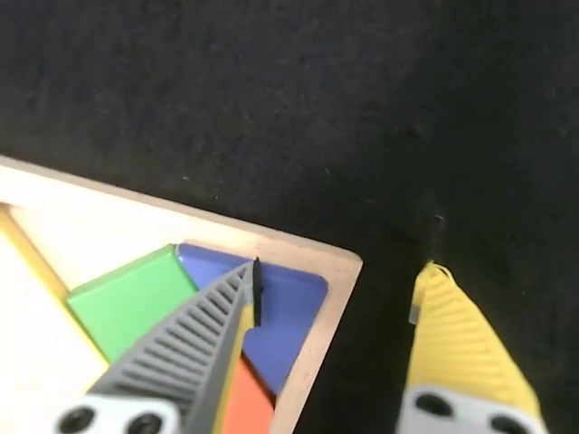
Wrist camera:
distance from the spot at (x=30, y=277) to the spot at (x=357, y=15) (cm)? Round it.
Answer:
12 cm
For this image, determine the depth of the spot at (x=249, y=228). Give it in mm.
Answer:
The depth is 122 mm.
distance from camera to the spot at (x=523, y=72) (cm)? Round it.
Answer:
That's 12 cm.
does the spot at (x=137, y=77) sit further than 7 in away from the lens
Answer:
no
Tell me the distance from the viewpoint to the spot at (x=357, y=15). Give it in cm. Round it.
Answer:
Its depth is about 11 cm.
